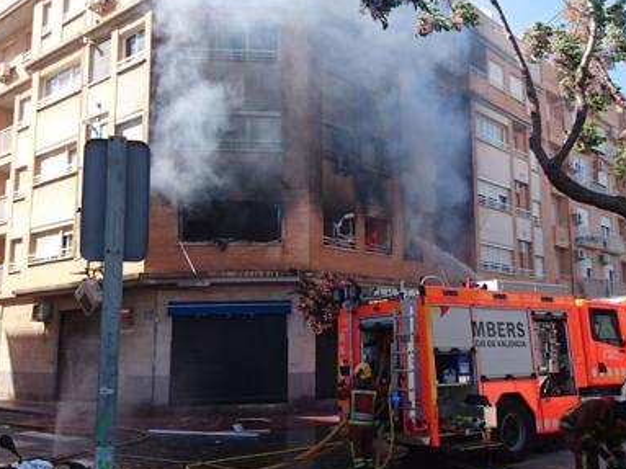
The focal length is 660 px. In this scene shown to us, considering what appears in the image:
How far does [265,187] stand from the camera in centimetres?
1644

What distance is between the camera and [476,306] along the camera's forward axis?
861 centimetres

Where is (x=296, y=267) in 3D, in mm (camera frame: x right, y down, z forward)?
(-384, 795, 16046)

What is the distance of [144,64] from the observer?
1750 cm

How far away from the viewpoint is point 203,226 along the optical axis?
1644cm

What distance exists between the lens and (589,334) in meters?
9.77

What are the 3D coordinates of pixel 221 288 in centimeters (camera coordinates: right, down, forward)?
(-220, 131, 1611)

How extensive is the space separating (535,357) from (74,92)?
52.4ft

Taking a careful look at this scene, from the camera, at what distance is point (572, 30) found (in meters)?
8.28

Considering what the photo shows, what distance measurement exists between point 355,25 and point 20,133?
492 inches

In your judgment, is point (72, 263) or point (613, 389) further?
point (72, 263)

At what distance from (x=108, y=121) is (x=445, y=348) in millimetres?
13250

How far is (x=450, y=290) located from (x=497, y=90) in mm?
18002

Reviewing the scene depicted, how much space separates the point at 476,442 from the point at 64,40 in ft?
58.4

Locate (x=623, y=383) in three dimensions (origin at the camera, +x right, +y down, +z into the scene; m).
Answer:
(4.91, 2.35, 10.10)

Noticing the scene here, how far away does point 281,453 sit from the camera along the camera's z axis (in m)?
9.28

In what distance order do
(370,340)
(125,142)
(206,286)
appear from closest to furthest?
(125,142) → (370,340) → (206,286)

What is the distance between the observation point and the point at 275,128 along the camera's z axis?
55.0 ft

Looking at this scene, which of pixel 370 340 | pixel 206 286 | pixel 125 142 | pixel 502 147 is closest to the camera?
pixel 125 142

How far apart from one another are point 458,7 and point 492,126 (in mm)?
16692

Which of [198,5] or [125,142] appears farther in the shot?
[198,5]

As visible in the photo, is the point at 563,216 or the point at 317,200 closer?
the point at 317,200

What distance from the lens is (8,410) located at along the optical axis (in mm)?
17271
